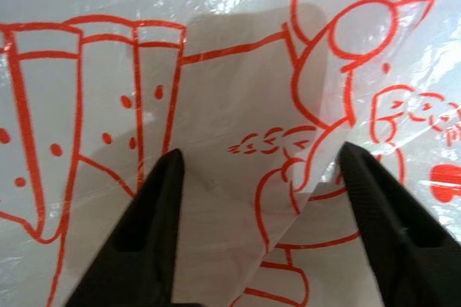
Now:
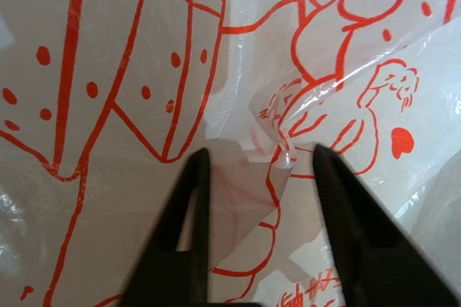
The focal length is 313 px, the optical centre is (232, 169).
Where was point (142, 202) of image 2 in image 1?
out of view
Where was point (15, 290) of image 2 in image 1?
out of view
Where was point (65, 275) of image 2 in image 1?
out of view
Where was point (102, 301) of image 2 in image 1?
out of view
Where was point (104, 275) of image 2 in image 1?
out of view
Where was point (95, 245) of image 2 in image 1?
out of view
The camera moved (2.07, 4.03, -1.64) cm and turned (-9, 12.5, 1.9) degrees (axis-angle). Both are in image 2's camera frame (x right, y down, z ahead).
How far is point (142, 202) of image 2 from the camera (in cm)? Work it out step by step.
Same point in image 1: out of view, so can't triangulate
Depth by eye ≈ 13.7 cm
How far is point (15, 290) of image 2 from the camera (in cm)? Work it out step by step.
Same point in image 1: out of view, so can't triangulate
Depth by eye ≈ 13.2 cm
